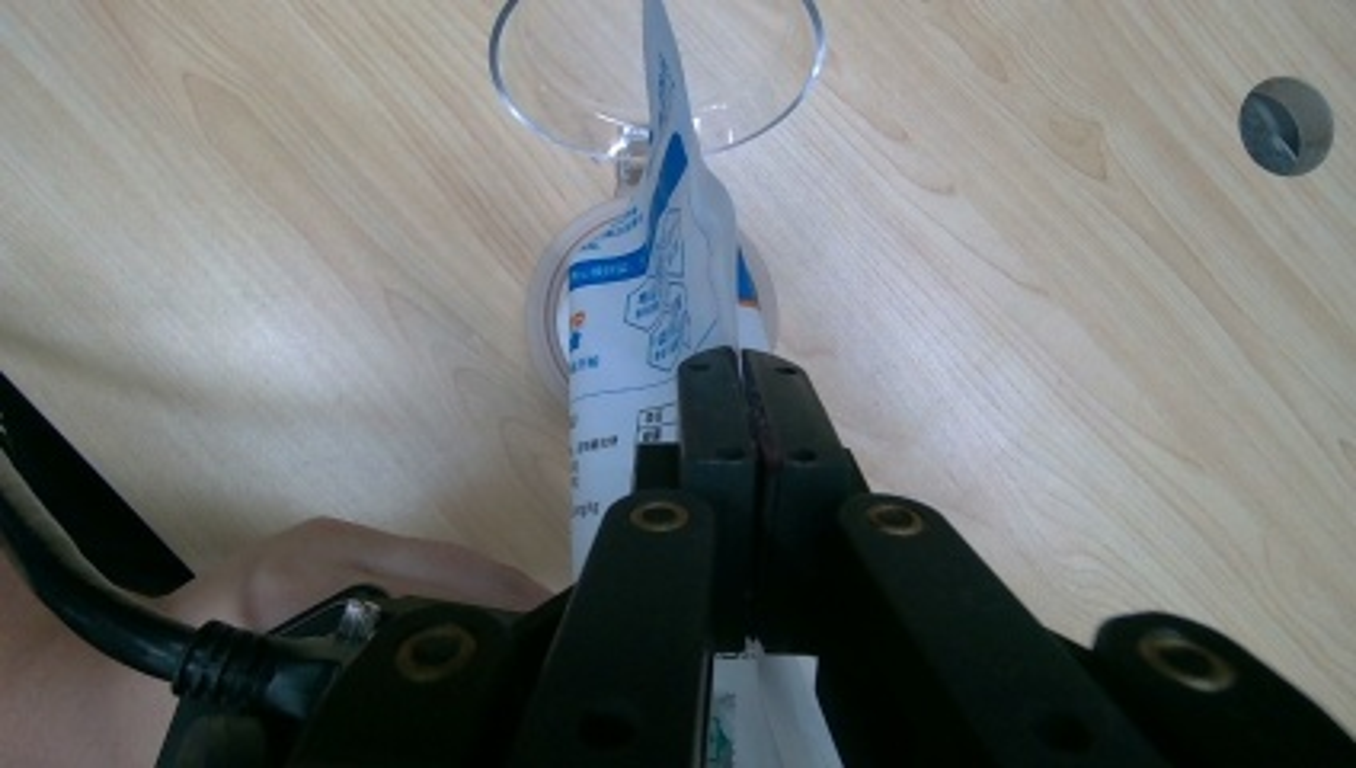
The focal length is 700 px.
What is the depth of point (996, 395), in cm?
32.2
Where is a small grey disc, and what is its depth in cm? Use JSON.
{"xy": [1287, 126], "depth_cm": 33.8}
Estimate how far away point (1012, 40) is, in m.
0.328
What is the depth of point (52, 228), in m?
0.293
